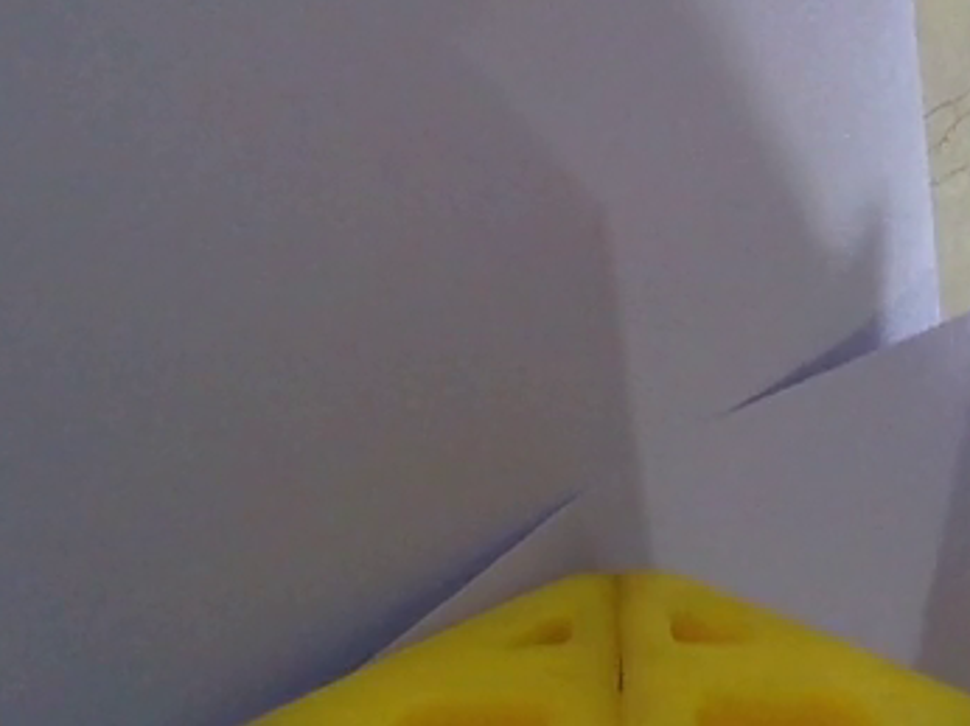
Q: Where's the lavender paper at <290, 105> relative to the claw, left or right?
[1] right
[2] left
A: 2
